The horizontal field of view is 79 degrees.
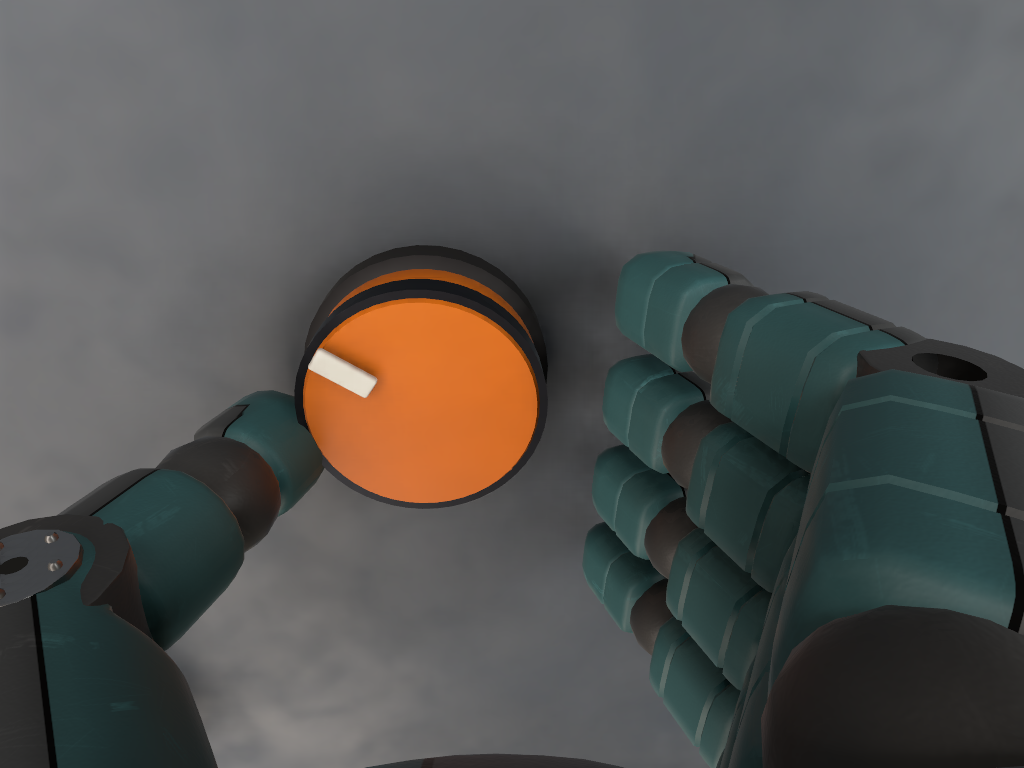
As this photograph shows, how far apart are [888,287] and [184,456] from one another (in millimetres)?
193

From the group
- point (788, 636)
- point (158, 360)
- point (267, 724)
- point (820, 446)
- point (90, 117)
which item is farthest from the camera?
point (267, 724)

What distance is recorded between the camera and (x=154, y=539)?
0.374 ft

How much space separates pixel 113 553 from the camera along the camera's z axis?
0.345 ft

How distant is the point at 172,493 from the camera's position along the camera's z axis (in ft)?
0.400

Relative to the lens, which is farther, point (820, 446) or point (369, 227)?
point (369, 227)

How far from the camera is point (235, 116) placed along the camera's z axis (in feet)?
0.491

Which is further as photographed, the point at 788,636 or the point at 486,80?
the point at 486,80

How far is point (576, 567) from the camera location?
0.738ft

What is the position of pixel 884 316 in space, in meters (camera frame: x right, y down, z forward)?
(0.112, -0.020, 0.186)

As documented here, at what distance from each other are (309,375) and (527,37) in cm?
9.5

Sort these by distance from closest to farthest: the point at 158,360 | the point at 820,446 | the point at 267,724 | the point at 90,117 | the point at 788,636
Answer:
the point at 788,636, the point at 820,446, the point at 90,117, the point at 158,360, the point at 267,724

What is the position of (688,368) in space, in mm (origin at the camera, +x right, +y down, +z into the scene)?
(40, -4, 141)

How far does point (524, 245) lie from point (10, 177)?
12.9 centimetres

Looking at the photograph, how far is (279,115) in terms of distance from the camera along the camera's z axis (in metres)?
0.150

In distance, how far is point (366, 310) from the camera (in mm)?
143

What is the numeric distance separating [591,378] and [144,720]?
13.8 centimetres

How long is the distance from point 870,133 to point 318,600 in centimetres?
22.7

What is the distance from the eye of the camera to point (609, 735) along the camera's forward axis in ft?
0.893

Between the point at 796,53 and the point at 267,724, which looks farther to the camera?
the point at 267,724

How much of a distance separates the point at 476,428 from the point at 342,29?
0.326 feet

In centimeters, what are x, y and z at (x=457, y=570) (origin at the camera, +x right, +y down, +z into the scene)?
(-2.0, 6.7, 22.2)

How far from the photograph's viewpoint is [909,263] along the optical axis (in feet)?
0.586
